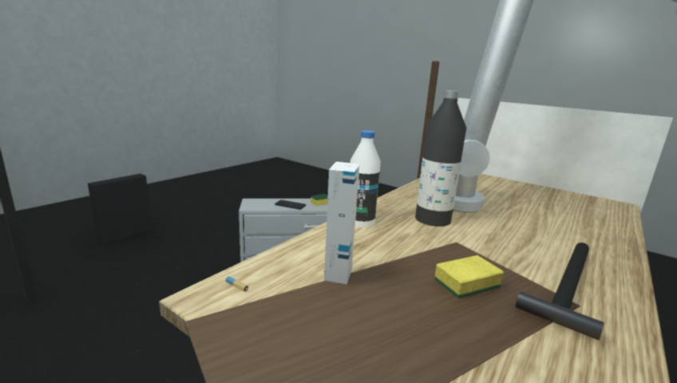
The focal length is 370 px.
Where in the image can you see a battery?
(236,283)

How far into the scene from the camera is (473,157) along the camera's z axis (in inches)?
36.79

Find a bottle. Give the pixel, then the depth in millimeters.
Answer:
(366, 179), 809 millimeters

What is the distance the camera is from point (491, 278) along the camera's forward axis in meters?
0.612

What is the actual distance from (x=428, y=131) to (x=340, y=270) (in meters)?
0.406

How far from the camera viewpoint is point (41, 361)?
1.572m

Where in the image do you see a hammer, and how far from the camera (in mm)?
(564, 299), 562 mm

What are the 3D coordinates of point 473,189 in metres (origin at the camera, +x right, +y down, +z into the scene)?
(0.363, -0.005, 0.986)

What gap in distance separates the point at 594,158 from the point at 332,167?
1.010 meters

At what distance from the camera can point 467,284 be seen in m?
0.590

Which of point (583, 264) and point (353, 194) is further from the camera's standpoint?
point (583, 264)

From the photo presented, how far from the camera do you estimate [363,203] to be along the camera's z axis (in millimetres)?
826

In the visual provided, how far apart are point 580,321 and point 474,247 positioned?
271 millimetres

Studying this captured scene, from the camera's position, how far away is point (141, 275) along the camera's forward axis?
2229mm

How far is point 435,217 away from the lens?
0.868 meters

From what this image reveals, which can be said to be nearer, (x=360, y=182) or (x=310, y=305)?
(x=310, y=305)

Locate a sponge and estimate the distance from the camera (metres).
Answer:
(468, 276), 0.600 metres

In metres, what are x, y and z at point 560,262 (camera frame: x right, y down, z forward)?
(0.443, 0.143, 0.734)

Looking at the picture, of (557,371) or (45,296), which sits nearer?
(557,371)

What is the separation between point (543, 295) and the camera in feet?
2.019

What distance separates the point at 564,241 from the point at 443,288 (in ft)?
1.315
